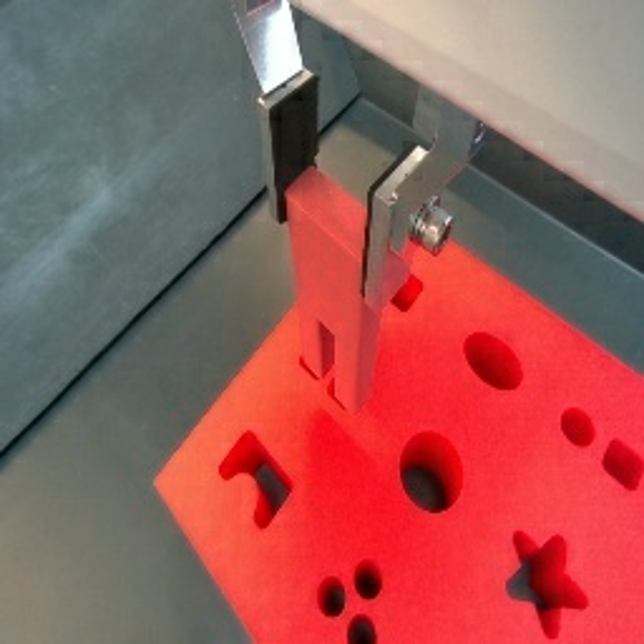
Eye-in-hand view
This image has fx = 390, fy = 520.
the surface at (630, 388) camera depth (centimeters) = 23
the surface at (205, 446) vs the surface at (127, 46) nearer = surface at (205, 446)
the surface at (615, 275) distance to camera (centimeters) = 32
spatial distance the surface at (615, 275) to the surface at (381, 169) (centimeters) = 21
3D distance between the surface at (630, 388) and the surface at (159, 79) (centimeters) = 40
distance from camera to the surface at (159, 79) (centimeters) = 35
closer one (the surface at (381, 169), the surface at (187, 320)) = surface at (187, 320)
